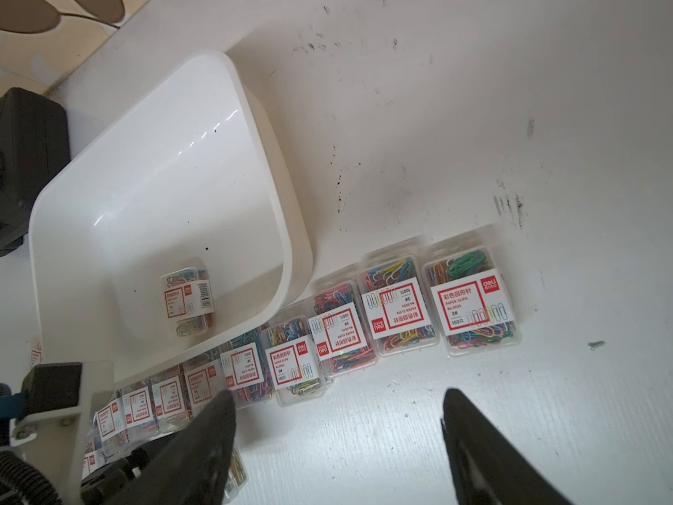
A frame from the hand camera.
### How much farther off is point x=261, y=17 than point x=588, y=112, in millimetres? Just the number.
119

